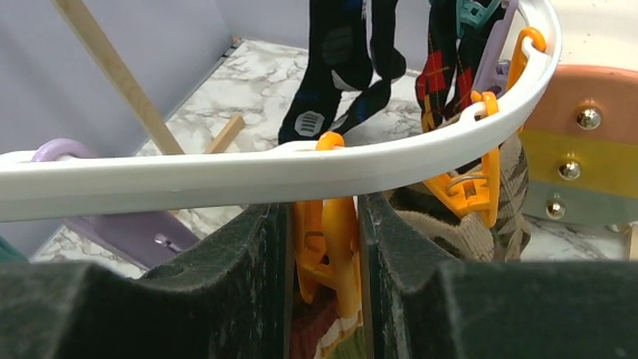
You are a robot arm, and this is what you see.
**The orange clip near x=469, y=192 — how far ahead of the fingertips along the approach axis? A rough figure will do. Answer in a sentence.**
The orange clip near x=469, y=192 lies ahead of the gripper tips, along the gripper axis, by 15 mm.

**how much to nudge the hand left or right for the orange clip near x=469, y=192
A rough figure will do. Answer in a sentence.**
In the left-right direction, the orange clip near x=469, y=192 is displaced from the claw by 58 mm right.

